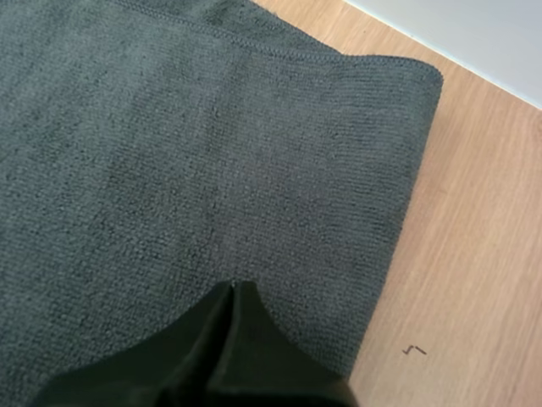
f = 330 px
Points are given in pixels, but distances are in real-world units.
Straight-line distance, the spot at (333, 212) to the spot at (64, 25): 6.3 inches.
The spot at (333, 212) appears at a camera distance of 5.5 inches.
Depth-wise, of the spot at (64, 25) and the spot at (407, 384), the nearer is the spot at (407, 384).
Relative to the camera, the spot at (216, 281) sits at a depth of 5.1 inches.
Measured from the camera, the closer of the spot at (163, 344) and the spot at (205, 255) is the spot at (163, 344).
